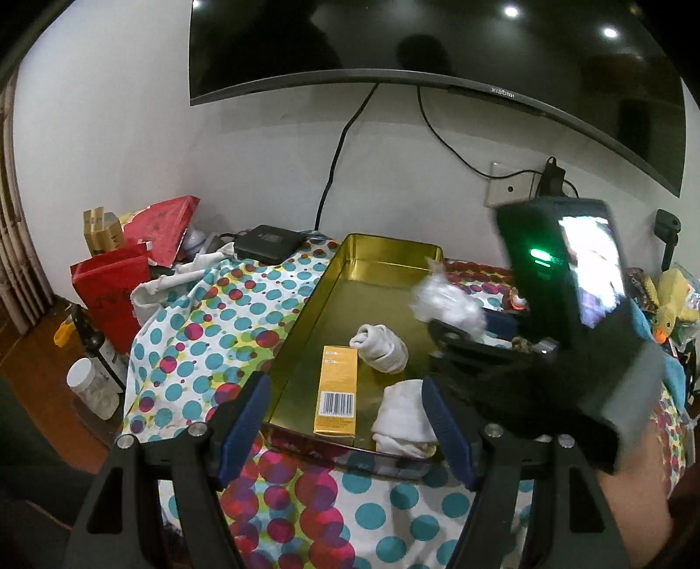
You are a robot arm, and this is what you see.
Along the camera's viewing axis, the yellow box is 20 centimeters out.
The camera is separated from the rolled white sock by 24 centimeters.
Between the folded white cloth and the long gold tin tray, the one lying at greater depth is the long gold tin tray.
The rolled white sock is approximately 4 centimeters in width.
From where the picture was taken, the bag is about 22 centimeters away.
